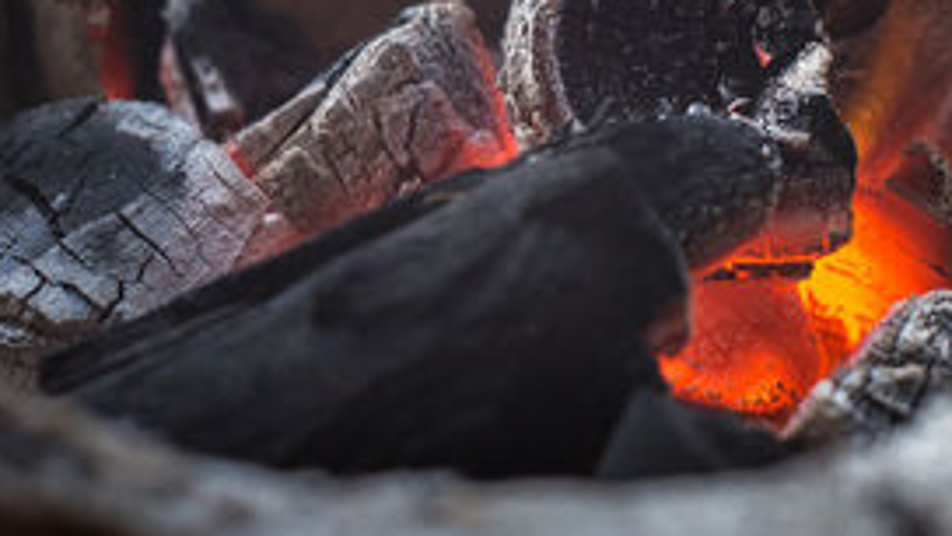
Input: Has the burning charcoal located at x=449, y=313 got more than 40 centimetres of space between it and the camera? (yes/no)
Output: No
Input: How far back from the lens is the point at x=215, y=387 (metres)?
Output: 0.213 metres
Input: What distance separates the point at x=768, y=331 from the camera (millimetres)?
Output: 283 millimetres
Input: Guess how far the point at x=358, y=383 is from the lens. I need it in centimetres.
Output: 20.9 centimetres
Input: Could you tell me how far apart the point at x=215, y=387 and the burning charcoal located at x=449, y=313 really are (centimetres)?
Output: 3.5 centimetres
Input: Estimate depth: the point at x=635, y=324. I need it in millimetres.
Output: 217 millimetres
